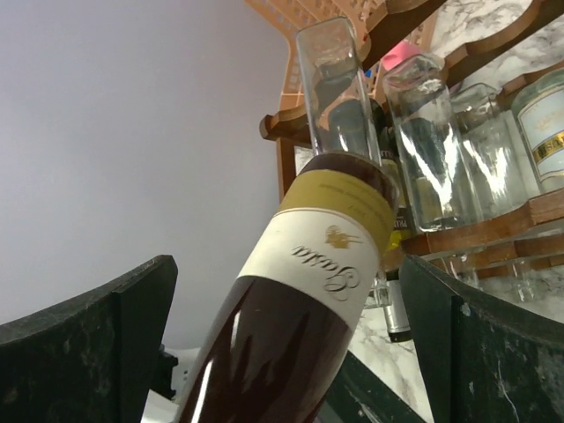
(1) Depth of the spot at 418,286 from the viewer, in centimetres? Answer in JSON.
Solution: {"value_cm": 12.3}
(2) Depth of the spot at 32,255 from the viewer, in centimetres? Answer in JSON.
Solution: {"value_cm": 80.1}
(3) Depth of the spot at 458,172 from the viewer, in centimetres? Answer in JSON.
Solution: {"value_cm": 38.5}
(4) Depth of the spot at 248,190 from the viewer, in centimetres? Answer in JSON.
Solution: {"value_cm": 97.2}
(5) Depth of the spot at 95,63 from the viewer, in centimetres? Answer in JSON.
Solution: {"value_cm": 76.4}
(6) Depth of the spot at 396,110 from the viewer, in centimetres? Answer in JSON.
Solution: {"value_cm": 42.7}
